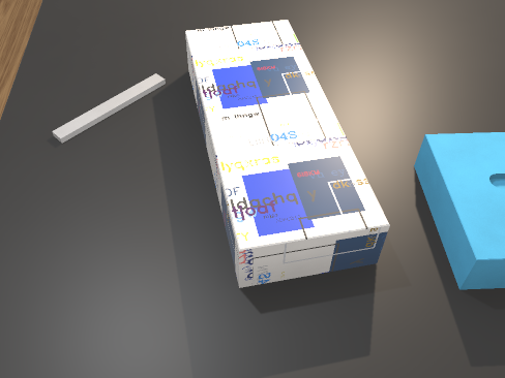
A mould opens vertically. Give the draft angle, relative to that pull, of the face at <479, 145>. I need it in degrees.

90

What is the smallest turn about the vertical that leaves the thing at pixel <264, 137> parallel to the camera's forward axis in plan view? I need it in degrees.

14

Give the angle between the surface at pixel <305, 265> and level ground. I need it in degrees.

90

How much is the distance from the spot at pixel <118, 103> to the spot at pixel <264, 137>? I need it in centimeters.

16.6

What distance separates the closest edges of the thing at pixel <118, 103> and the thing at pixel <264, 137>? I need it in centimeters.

2.5

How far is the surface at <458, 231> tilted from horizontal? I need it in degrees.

89

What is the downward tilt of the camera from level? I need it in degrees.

49

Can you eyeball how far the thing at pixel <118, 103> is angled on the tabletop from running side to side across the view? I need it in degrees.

47

